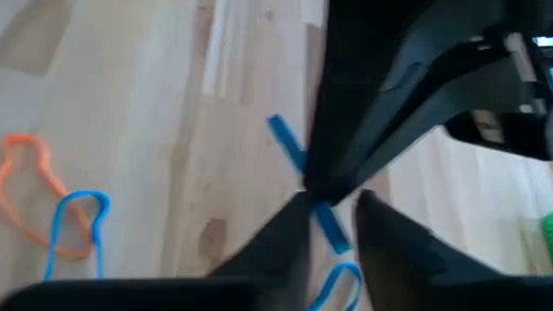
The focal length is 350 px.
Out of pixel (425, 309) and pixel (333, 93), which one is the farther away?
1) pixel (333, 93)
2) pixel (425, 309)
1) pixel (333, 93)
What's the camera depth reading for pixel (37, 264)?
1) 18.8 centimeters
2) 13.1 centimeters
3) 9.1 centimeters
1) 18.8 centimeters
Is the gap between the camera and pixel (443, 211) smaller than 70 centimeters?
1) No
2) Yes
2) Yes
